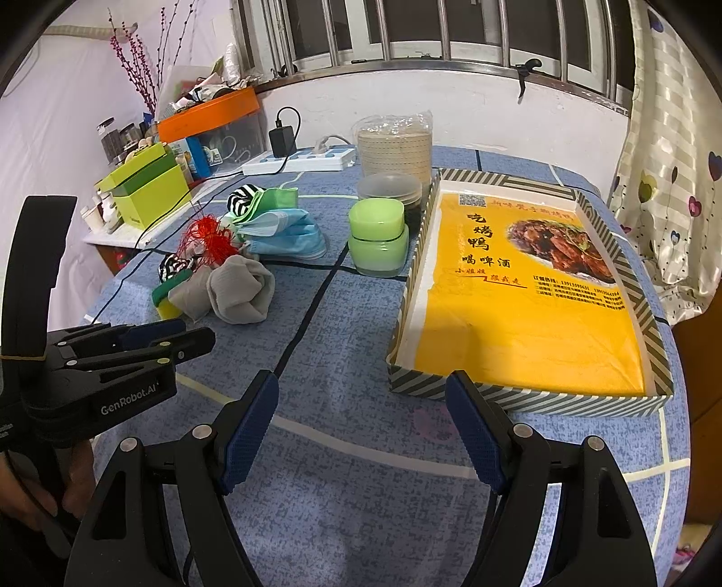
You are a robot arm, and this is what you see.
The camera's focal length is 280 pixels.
* **camera-to-surface at <203, 200> distance:** 485 mm
* **measured depth of the surface at <552, 249>:** 252 mm
* **farther object (the surface at <495, 471> | the surface at <366, 91>):** the surface at <366, 91>
* **the surface at <553, 318> depth (from camera):** 193 mm
* **closer to viewer the surface at <229, 368> vs the surface at <343, 136>:** the surface at <229, 368>
* **true distance the surface at <366, 91> to the surface at <495, 471>:** 745 mm
